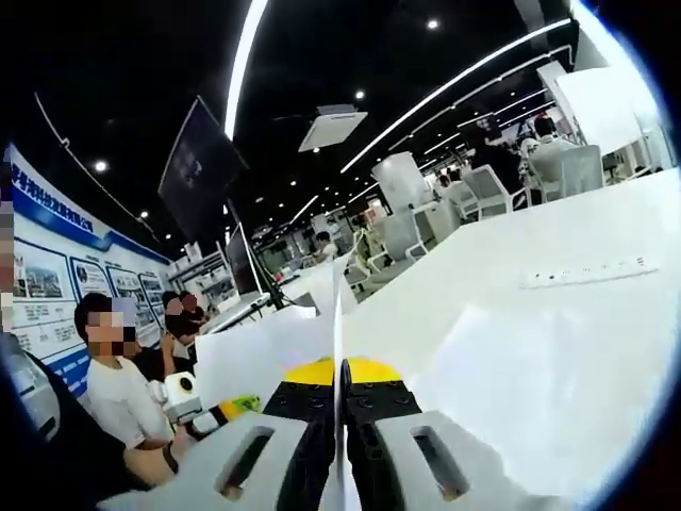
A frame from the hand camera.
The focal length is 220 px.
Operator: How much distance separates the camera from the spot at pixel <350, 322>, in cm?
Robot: Roughly 57.1 centimeters from the viewpoint.
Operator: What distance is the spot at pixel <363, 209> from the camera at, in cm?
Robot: I'd estimate 524.1 centimeters.
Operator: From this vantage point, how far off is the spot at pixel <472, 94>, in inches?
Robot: It's 133.3 inches away.
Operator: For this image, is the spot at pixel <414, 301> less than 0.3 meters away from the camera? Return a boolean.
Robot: false
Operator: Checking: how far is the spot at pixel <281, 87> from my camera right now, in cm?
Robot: Approximately 208.4 centimeters.
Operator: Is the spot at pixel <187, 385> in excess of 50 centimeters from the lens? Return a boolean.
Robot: false
